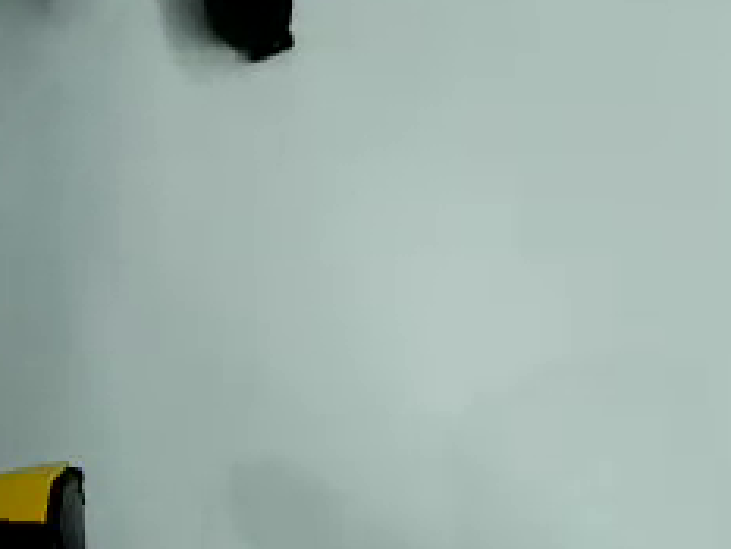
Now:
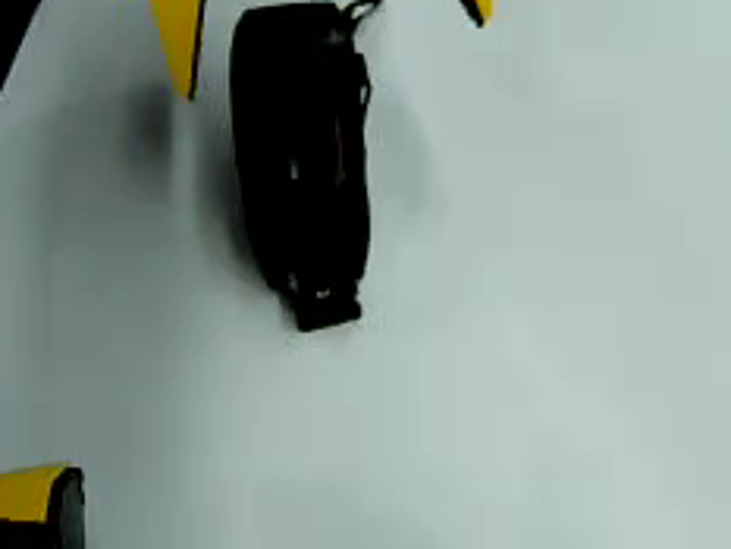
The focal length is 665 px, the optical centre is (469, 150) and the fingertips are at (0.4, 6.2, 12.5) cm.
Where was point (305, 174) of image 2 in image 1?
out of view
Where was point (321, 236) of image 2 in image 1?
[259, 3]
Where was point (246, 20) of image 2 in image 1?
out of view
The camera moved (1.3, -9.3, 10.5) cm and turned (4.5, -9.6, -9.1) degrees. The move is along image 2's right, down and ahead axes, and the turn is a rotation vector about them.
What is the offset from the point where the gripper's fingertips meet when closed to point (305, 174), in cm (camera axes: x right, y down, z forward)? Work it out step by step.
In image 1: out of view, so can't triangulate
Depth by eye ≈ 21.7 cm
Right of the camera = (x - centre x) × depth / focal length = (305 - 469) × 21.7 / 665 = -5.4 cm
Down from the camera = (y - centre y) × depth / focal length = (174 - 150) × 21.7 / 665 = 0.8 cm
Offset = (right, down, depth) - fingertips = (-5.4, 0.8, 21.7) - (0.4, 6.2, 12.5) = (-5.8, -5.4, 9.2) cm
Would the fingertips close on that exact spot? no
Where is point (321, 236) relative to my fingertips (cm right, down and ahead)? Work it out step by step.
In image 1: (259, 3)
Lens distortion: too large to triangulate
Depth by eye ≈ 22.7 cm
Right of the camera ≈ -5.2 cm
Down from the camera ≈ 3.0 cm
Offset = (right, down, depth) - fingertips = (-5.2, 3.0, 22.7) - (0.4, 6.2, 12.5) = (-5.6, -3.2, 10.2) cm
Would the fingertips close on that exact spot? no
